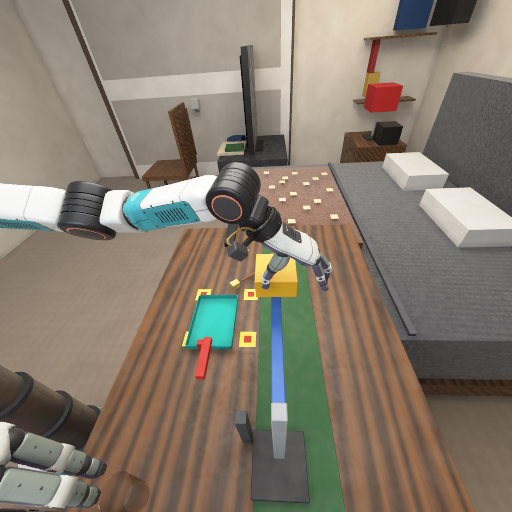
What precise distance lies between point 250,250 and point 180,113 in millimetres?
2095

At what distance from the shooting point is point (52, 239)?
275.3 cm

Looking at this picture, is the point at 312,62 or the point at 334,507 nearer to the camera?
the point at 334,507

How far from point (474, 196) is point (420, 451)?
1.704 m

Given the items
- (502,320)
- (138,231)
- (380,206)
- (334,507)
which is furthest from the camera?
(380,206)

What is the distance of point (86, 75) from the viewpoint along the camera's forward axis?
123.11 inches

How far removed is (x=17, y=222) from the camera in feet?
1.500

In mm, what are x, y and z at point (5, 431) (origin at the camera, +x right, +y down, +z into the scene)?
(-177, 124, 169)

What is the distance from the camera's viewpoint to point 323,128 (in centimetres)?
342.1

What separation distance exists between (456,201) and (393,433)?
157.6 cm

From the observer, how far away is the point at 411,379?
0.710 meters

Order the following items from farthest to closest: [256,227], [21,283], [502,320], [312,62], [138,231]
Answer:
[312,62] > [21,283] > [502,320] > [138,231] > [256,227]

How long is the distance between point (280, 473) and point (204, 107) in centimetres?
369.9

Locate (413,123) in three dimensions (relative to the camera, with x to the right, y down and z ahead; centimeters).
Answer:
(218.7, -184.0, 333.0)

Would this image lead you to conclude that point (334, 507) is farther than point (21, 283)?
No

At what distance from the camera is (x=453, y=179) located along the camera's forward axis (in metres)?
1.998

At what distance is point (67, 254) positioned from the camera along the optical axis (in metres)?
2.524

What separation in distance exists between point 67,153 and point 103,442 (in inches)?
159.25

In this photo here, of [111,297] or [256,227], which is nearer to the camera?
[256,227]

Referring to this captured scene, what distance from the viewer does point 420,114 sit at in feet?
10.439

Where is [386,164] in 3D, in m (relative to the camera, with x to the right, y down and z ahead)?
(1.229, -0.862, 2.259)

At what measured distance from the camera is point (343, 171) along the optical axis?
2.331m

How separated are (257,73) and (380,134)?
1.653 metres
